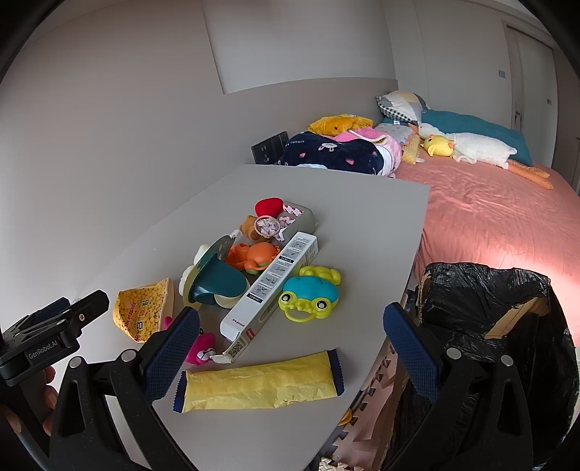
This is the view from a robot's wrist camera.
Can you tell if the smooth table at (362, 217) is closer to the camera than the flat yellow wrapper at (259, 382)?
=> no
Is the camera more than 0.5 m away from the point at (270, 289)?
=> no
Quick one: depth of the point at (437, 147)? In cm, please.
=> 106.0 cm
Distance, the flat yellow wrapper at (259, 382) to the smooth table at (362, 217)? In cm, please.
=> 25.6 cm
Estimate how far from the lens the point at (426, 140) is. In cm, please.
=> 114.4 cm
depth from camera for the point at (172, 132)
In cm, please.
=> 40.6 cm
